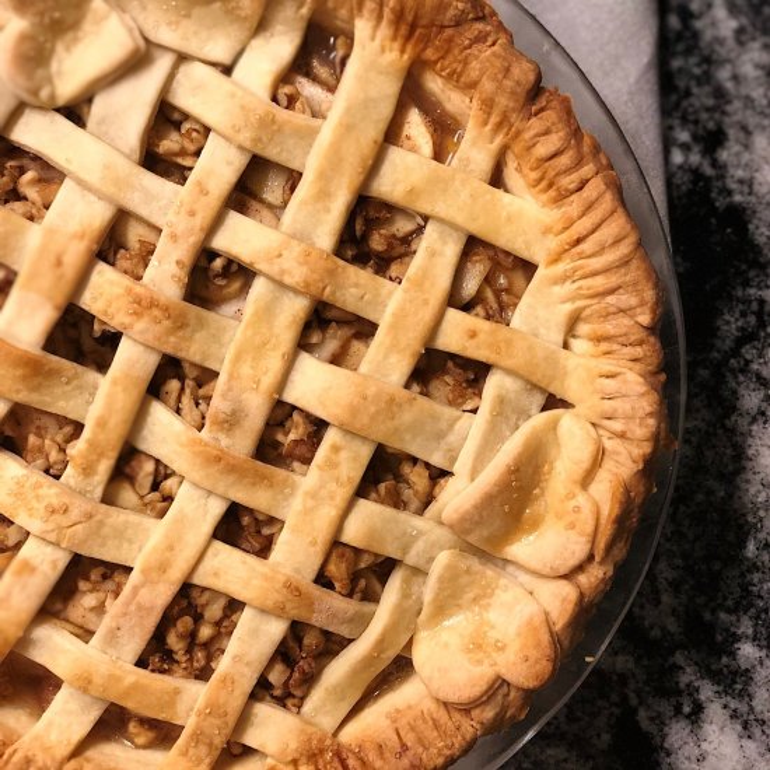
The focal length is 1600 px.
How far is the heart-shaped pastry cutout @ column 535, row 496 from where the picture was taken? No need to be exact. 42 cm
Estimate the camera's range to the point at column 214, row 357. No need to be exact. 40 cm
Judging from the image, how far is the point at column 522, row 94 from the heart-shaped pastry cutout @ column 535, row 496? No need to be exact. 11 cm
